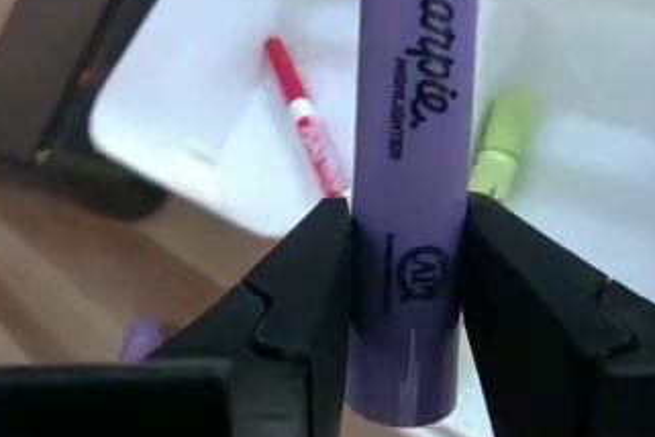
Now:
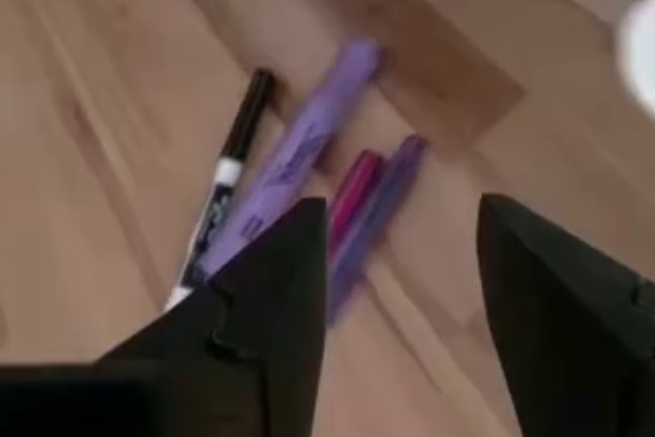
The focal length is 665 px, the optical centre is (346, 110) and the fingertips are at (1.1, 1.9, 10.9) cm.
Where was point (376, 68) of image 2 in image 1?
[161, 342]
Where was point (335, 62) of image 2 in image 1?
[125, 344]
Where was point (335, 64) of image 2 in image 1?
[125, 346]
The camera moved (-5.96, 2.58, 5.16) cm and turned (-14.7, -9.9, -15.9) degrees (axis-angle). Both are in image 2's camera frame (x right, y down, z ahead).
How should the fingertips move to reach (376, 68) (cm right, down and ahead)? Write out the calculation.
In image 1: (161, 342)
Lens distortion: small
Without the rotation = (161, 342) rotated by (14.7, 9.9, 15.9) degrees = (256, 121)
Disparity in x = 256 − 376 = -120 px
Pixels from centre = 256 − 346 = -90 px
Depth = (focal length × move right − pixels from centre × move ahead) ÷ disparity = (665 × (-5.96) − (-90) × 5.16) ÷ (-120) = (-3963.4 − (-464.4)) ÷ (-120) = -3499 ÷ (-120) = 29.2 cm
Right of the camera = (x − centre x) × depth ÷ focal length = (376 − 346) × 29.2 ÷ 665 = 1.3 cm
Down from the camera = (y − centre y) × depth ÷ focal length = (68 − 110) × 29.2 ÷ 665 = -1.8 cm
From the fingertips = (right, down, depth) − fingertips = (1.3, -1.8, 29.2) − (1.1, 1.9, 10.9) = (0.2, -3.7, 18.3) cm
Would the fingertips close on that exact spot? no
